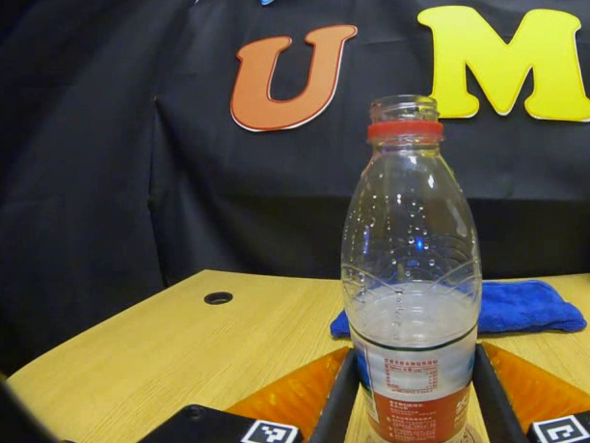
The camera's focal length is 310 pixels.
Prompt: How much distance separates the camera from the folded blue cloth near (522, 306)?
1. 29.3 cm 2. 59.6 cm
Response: 1. 29.3 cm

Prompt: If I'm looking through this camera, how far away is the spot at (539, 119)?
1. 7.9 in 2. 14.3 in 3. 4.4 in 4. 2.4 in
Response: 2. 14.3 in

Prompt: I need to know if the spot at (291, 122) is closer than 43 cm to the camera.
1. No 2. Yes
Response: 1. No

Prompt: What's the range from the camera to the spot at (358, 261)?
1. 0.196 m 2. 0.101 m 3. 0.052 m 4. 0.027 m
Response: 2. 0.101 m

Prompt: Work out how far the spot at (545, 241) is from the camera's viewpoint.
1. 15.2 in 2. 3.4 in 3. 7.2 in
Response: 1. 15.2 in

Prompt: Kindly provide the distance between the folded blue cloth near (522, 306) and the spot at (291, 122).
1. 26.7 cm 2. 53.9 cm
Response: 2. 53.9 cm

